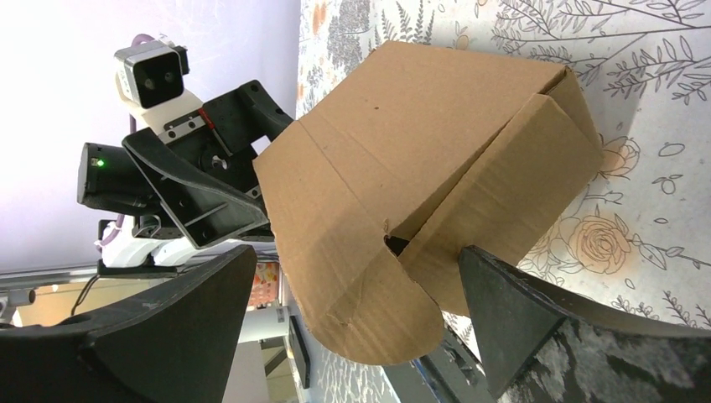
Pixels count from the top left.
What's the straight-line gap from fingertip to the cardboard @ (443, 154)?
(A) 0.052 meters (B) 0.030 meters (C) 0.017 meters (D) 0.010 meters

A

